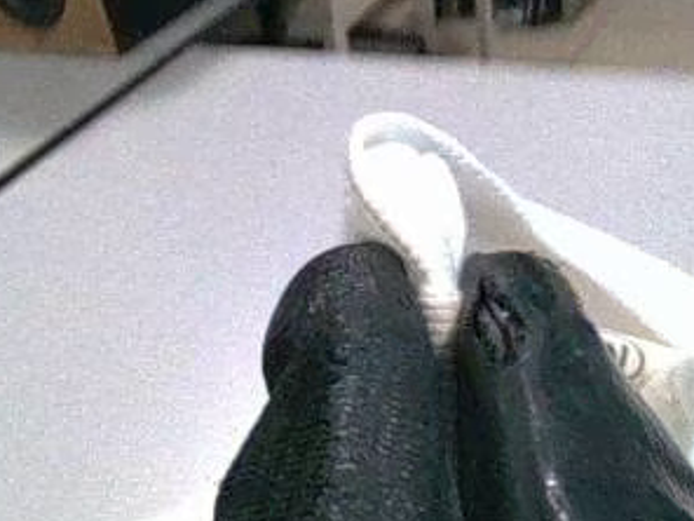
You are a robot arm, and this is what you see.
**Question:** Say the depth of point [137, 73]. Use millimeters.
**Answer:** 859mm

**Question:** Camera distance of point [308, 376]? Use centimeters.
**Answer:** 7.3cm

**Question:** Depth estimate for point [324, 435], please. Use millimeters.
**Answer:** 65mm

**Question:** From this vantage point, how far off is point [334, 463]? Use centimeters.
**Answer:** 6.3cm

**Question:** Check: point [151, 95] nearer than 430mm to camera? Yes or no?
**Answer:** No

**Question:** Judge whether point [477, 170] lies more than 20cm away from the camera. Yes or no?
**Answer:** No

